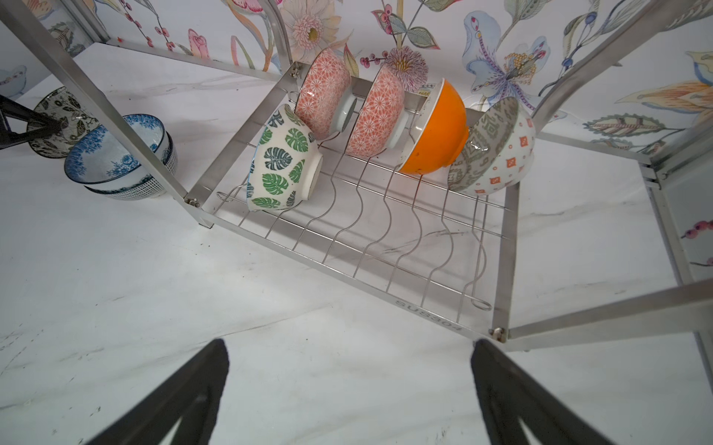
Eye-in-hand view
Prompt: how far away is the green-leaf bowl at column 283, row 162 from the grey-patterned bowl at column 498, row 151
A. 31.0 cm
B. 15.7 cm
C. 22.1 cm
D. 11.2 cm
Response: C

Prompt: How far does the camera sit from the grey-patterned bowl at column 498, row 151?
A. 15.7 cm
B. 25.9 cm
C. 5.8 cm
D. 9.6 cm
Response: B

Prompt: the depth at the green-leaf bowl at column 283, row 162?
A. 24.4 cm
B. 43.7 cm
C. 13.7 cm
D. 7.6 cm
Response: A

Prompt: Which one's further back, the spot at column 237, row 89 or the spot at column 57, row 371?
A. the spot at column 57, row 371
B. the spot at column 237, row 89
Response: B

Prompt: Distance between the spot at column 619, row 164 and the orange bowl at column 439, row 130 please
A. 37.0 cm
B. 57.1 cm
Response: A

